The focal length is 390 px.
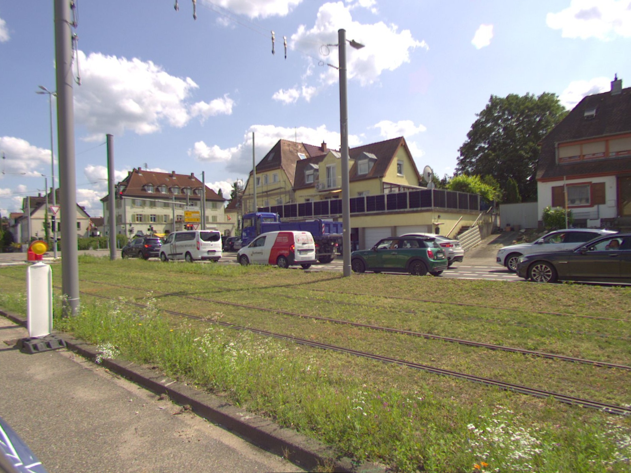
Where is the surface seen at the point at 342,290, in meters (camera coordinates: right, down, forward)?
(0.79, 1.56, 11.68)

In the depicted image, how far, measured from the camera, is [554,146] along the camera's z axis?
27.6 meters

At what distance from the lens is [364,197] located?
3576 cm

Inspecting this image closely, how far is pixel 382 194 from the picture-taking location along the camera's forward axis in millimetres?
34136

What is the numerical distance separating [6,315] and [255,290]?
6190mm

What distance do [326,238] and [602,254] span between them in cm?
1388

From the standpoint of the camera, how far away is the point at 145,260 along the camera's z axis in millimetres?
27320

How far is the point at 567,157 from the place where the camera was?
26.2 meters

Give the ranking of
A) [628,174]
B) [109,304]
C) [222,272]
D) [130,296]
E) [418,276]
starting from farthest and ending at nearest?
[628,174], [222,272], [418,276], [130,296], [109,304]

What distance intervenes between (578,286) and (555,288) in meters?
0.62

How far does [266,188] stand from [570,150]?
2953 centimetres

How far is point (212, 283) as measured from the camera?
14653 millimetres

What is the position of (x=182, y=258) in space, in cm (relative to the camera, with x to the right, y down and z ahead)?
(-801, 128, 2362)

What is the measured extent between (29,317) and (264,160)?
40587 millimetres

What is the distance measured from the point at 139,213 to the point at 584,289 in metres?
80.6

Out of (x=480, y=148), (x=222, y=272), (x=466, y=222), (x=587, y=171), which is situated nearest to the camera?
(x=222, y=272)

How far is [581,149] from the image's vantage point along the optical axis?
2569 centimetres

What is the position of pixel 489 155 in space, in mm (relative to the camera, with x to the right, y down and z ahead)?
(17226, -7779, 39112)

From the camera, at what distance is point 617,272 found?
1011cm

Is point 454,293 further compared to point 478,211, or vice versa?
point 478,211

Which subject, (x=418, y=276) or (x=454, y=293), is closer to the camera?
(x=454, y=293)

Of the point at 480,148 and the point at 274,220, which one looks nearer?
the point at 274,220

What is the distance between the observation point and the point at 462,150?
144 ft
